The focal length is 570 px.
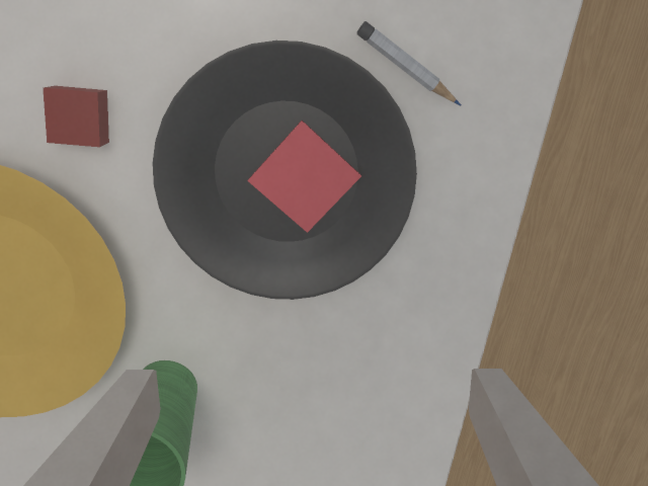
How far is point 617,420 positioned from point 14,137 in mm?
1680

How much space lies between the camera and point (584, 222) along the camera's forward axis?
4.555 feet

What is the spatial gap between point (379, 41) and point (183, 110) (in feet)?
0.46

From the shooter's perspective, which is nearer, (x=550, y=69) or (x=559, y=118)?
(x=550, y=69)

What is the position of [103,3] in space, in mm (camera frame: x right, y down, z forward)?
(-146, -158, 374)

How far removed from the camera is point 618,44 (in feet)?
4.10

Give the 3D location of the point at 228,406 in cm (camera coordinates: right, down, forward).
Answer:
(-8.1, 13.9, 48.1)

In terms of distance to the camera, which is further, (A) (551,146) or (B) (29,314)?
(A) (551,146)

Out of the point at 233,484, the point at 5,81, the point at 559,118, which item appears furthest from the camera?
the point at 559,118

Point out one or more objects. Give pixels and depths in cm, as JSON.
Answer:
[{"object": "block", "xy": [76, 115], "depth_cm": 37.9}, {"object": "tile", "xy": [304, 176], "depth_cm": 40.6}, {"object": "cup", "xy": [169, 427], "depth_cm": 38.5}, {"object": "pencil", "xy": [404, 61], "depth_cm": 38.1}, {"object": "plate", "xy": [245, 133], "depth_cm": 40.0}]

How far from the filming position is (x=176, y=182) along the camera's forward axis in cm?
39.9

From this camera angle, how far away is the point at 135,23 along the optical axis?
37.9cm

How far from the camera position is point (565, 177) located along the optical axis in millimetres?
1350

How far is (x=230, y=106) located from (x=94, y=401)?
0.28 metres

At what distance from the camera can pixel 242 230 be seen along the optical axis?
42.3 cm

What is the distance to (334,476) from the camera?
508mm

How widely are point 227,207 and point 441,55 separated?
186 millimetres

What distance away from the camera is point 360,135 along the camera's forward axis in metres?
0.40
